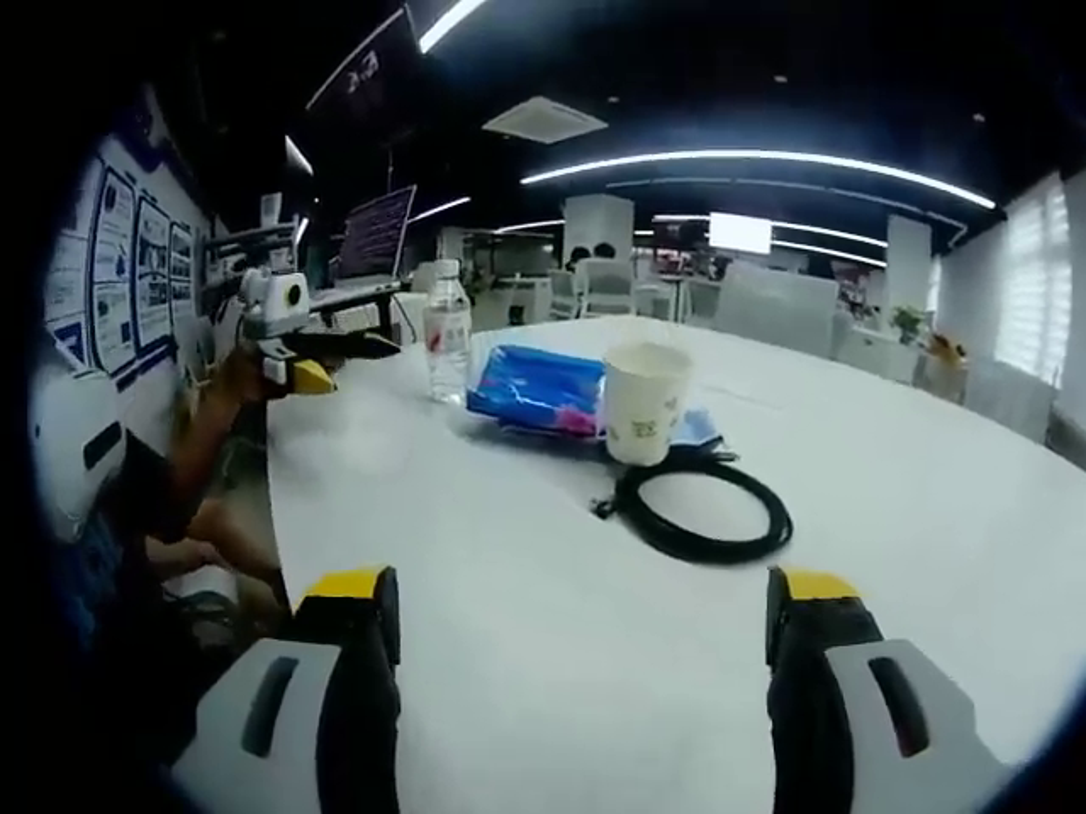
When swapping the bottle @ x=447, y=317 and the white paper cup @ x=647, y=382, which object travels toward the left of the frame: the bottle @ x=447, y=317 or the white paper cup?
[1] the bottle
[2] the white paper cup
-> 2
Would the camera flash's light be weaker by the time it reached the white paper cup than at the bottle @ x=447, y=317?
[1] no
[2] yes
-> 1
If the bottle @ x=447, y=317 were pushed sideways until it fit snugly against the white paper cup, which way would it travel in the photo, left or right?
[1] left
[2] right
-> 2
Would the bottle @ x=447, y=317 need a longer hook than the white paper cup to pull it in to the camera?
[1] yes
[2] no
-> 1
